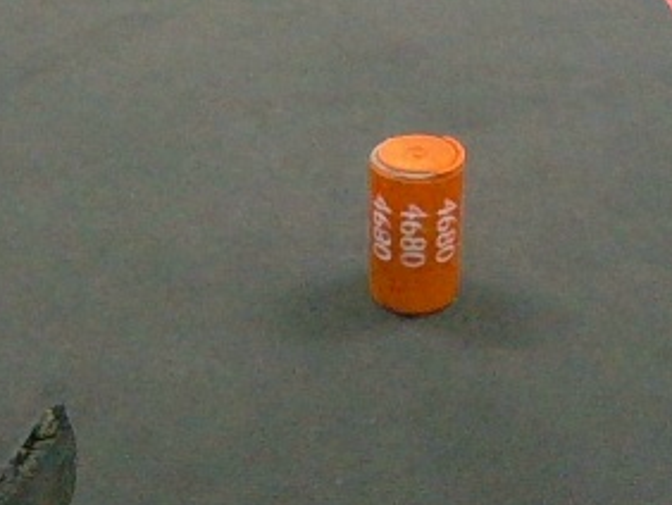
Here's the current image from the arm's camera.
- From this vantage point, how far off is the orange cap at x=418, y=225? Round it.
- roughly 44 cm
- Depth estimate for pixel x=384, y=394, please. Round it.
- roughly 42 cm
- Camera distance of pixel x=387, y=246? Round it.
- roughly 45 cm
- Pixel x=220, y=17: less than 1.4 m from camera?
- yes
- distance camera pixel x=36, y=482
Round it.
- roughly 9 cm
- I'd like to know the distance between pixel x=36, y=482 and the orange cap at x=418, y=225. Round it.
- roughly 35 cm
